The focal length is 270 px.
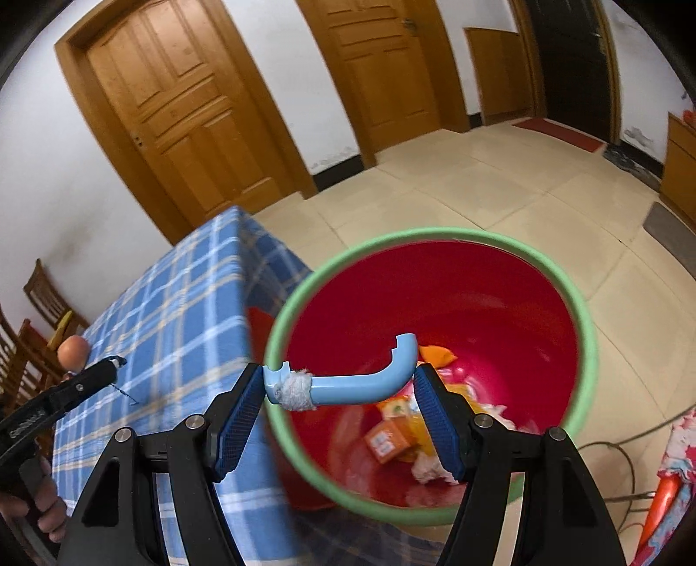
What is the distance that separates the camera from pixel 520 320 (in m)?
0.215

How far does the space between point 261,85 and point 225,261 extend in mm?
1351

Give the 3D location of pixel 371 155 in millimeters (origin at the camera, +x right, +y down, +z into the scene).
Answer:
(189, -916, 1554)

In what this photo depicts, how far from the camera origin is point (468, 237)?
21.8 cm

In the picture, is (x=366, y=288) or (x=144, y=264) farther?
(x=144, y=264)

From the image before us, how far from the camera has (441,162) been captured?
1.391 m

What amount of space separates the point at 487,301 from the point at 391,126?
1886mm

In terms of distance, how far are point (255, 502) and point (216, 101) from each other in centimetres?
180.0

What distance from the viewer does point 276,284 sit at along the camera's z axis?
46.8 centimetres

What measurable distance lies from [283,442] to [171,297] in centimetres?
25.1

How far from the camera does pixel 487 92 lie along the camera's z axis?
1424mm

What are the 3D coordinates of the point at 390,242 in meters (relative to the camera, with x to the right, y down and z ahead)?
(0.046, -0.053, 0.249)

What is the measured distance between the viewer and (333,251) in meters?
1.166

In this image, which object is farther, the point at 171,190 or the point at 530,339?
the point at 171,190

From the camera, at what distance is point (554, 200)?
899 mm

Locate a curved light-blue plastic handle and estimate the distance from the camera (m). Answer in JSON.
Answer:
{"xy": [348, 383], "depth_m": 0.107}

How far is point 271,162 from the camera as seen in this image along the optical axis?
1.548 m

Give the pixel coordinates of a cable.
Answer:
(630, 440)

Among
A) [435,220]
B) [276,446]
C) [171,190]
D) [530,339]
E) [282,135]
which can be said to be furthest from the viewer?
[171,190]
